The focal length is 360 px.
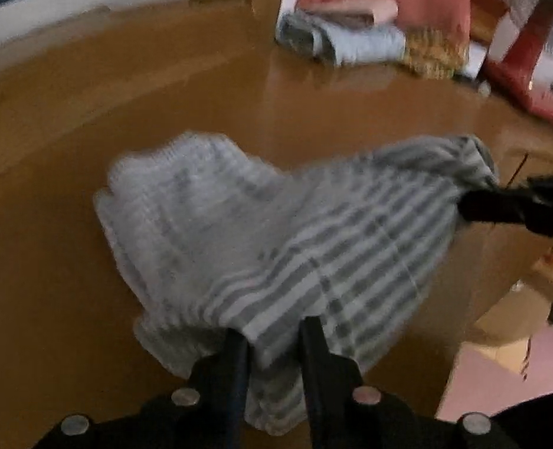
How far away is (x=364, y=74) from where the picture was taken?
0.59m

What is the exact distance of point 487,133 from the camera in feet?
1.81

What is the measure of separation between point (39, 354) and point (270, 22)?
0.61m

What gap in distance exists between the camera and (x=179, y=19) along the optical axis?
41.6 cm

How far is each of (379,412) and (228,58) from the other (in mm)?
554

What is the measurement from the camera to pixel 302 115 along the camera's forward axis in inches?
17.58

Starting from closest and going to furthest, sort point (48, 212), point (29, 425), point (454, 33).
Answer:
point (29, 425) → point (48, 212) → point (454, 33)

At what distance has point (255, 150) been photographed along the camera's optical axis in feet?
1.24

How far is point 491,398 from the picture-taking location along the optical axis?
3.052ft

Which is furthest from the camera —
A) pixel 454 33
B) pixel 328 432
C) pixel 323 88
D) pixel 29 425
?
pixel 454 33

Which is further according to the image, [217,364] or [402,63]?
[402,63]

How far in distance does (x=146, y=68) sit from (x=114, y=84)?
0.05m

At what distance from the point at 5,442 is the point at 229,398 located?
0.645 feet

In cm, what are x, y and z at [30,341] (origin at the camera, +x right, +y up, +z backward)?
(-16.9, -8.0, -19.8)

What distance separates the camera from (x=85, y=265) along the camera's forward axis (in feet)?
0.81

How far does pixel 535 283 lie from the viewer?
35.42 inches

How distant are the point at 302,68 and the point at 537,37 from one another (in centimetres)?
64.9

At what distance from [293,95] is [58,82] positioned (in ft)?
0.99

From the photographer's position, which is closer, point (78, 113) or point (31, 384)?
point (31, 384)

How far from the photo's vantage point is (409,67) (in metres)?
0.67

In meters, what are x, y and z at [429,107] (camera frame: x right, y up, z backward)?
(0.259, 0.199, -0.554)

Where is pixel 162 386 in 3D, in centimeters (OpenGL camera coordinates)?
(-7.1, -10.0, -20.1)

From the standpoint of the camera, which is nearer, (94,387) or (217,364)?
(217,364)
